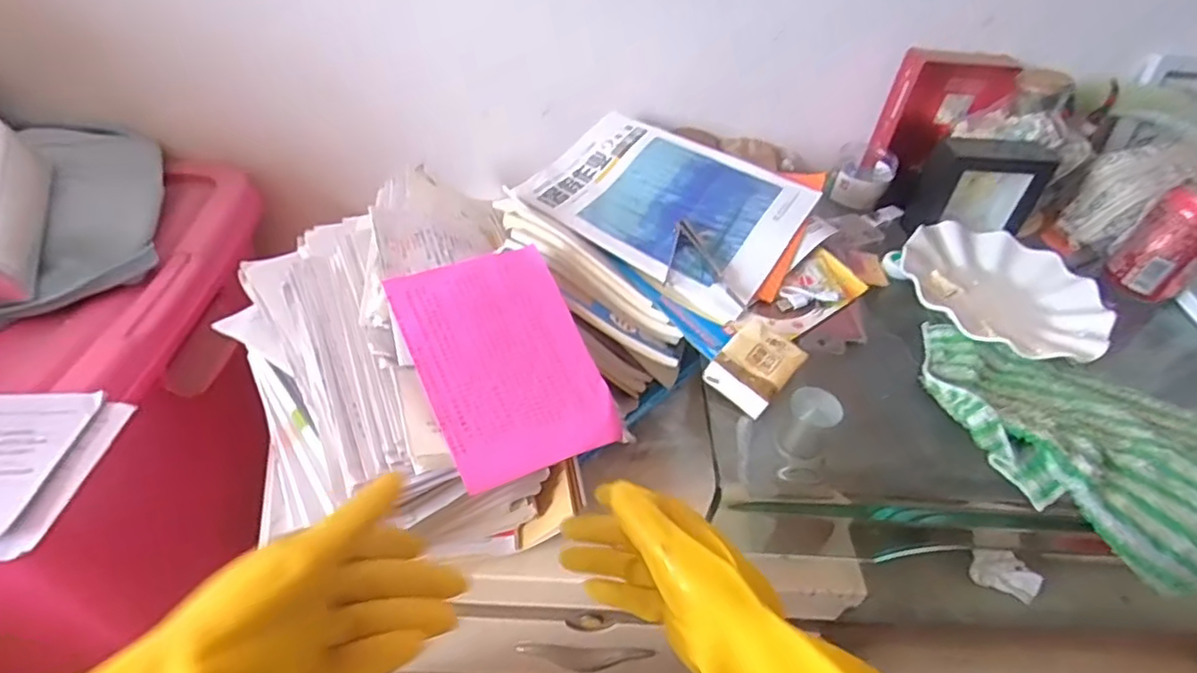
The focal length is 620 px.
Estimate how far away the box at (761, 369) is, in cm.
49.2
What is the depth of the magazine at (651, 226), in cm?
62.9
